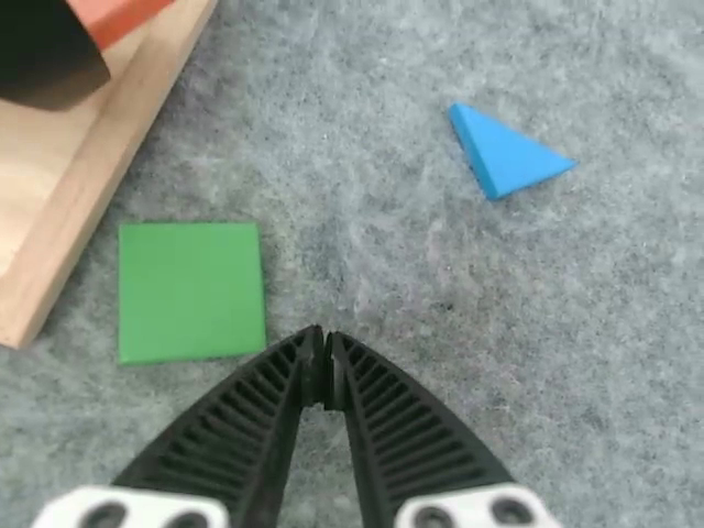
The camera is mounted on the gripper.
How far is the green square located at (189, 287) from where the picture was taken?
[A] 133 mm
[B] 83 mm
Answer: [A] 133 mm
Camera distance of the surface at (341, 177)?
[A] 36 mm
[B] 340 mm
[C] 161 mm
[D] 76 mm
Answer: [C] 161 mm
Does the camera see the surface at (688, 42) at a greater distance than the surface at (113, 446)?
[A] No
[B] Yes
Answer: [B] Yes
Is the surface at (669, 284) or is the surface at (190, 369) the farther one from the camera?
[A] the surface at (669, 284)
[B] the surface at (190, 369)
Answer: [A] the surface at (669, 284)
